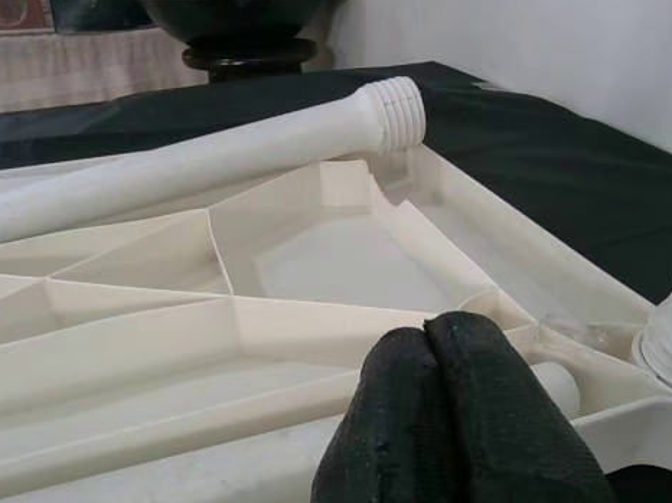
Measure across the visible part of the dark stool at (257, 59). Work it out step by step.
Physical span ≈ 21.7 cm
Opposite edges: (188, 66), (313, 55)
Span in the image = √((313 - 188)² + (66 - 55)²) = 125 px
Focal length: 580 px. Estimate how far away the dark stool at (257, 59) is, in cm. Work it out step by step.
Depth = focal length · physical span / span in the image = 580 · 21.7 / 125 = 100.7 cm
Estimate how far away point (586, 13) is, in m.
0.56
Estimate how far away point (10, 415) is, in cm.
22.7
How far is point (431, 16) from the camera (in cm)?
80.4
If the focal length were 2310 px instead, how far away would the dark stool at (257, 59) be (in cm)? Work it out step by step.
Depth = focal length · physical span / span in the image = 2310 · 21.7 / 125 = 401.0 cm
